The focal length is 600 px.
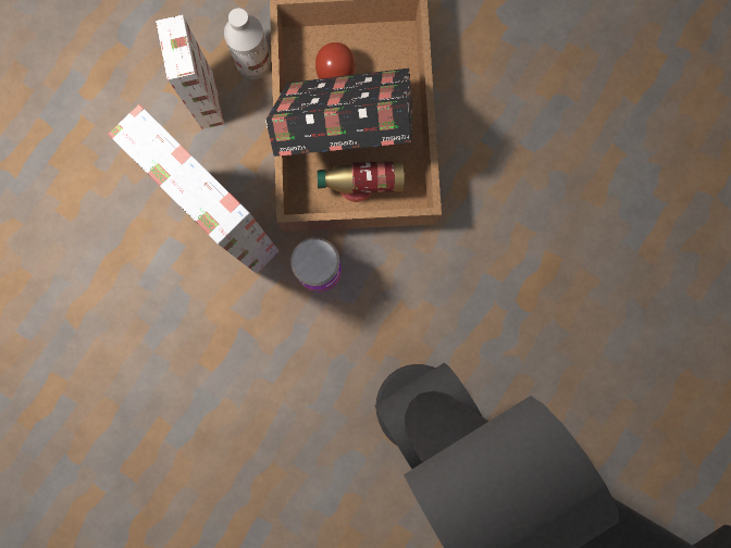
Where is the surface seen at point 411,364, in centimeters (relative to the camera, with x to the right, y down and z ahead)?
(7.4, 14.7, 97.8)

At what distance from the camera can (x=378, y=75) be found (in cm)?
96.5

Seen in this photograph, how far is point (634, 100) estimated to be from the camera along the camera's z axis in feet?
3.471

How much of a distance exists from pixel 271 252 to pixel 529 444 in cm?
63.8

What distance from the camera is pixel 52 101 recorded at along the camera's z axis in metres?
1.042

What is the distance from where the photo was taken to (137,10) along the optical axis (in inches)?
41.98

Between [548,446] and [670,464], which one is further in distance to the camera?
[670,464]

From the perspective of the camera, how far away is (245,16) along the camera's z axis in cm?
91.3

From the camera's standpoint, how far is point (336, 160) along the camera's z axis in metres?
1.034

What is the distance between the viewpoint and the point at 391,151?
103.7 centimetres

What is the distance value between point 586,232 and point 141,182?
76.4 cm

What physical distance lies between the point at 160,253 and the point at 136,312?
0.106m

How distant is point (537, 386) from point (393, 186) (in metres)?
0.403

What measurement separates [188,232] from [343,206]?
0.268 meters

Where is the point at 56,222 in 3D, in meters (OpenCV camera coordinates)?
(-0.532, -0.089, 1.015)

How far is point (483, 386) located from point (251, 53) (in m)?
0.660

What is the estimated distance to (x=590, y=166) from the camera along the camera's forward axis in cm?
104.2

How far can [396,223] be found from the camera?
3.282 ft

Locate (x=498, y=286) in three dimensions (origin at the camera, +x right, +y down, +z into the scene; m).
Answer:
(0.222, 0.021, 1.013)
